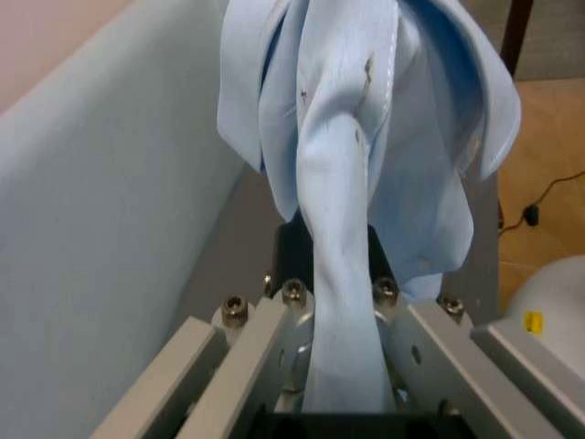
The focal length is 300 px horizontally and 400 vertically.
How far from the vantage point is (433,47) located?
0.426 ft

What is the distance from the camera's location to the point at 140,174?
57.0cm

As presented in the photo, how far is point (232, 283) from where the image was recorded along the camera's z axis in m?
0.636

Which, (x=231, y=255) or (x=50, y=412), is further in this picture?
(x=231, y=255)

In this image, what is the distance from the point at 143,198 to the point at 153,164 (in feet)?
0.183

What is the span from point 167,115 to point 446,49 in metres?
0.596

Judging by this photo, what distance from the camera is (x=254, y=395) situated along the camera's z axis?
0.068 metres

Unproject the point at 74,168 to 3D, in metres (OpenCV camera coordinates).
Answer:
(-0.345, -0.064, 0.469)

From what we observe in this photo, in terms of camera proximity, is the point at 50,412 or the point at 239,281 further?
the point at 239,281

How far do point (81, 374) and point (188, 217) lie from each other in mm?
299

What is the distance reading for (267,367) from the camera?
0.243ft

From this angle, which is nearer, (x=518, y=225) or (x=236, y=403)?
(x=236, y=403)

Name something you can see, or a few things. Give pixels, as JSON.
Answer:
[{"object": "shirt", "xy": [344, 274]}]

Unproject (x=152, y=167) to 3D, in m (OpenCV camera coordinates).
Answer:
(-0.278, -0.082, 0.593)

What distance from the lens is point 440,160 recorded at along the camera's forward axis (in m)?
0.151

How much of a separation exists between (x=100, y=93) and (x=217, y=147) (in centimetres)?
28.8

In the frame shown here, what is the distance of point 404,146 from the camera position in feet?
0.480

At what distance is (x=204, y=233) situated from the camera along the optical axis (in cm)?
73.1
